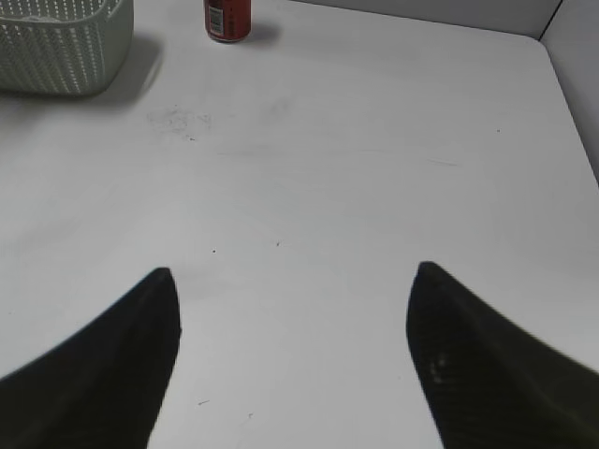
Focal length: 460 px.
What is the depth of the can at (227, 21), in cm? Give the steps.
Actual span: about 5.3 cm
Edge pixels: (205, 21), (251, 21)
Apparent span = 251 - 205 = 46 px
Distance = focal length * actual span / apparent span = 460 * 5.3 / 46 = 53.0 cm
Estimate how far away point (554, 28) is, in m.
0.590
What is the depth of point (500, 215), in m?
0.413
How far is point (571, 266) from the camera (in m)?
0.385
